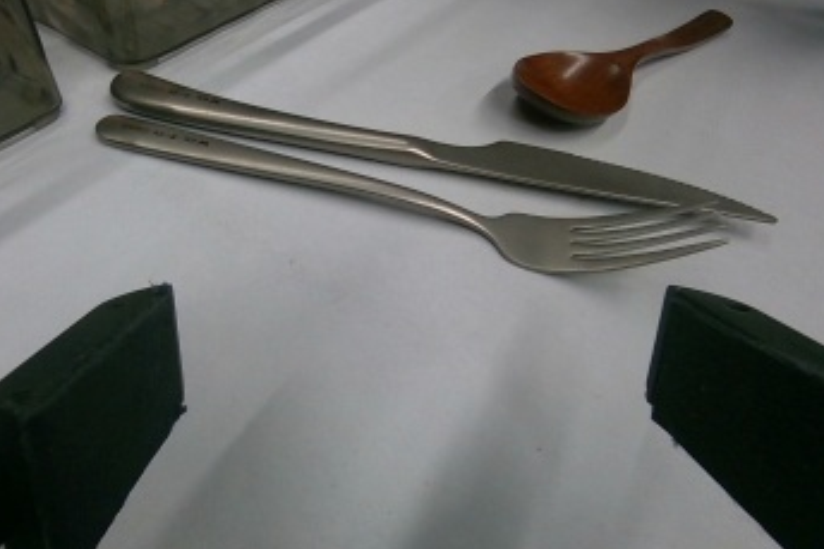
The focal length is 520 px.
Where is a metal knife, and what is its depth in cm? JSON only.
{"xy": [532, 166], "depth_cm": 18.1}
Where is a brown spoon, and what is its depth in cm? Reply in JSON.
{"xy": [576, 85], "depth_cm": 20.5}
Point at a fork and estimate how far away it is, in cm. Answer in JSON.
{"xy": [628, 240], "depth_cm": 17.1}
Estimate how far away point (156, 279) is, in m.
0.14
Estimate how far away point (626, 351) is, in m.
0.15
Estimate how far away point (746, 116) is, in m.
0.23
